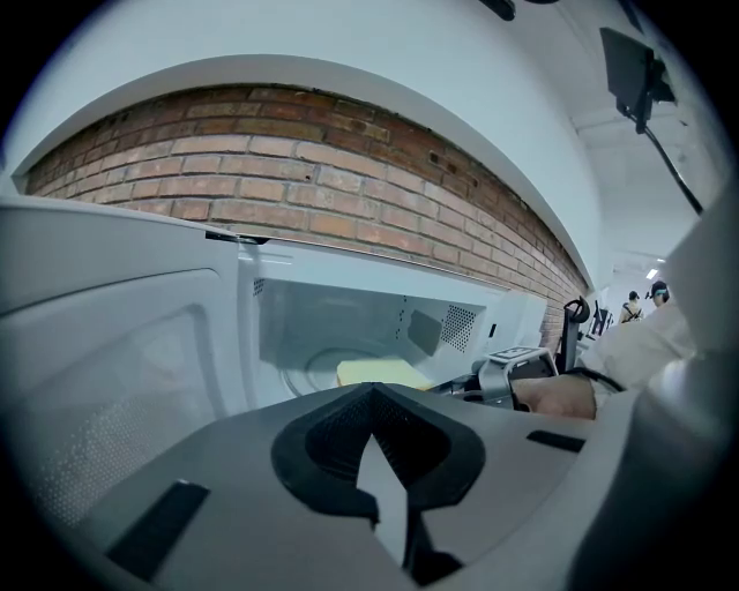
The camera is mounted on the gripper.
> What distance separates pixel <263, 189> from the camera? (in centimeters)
33.6 cm.
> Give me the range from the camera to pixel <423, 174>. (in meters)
0.448 m.
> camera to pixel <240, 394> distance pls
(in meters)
0.126 m.
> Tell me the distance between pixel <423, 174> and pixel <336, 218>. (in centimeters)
30.0 cm.
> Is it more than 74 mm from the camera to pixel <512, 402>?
Yes.
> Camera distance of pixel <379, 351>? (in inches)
16.8 in.
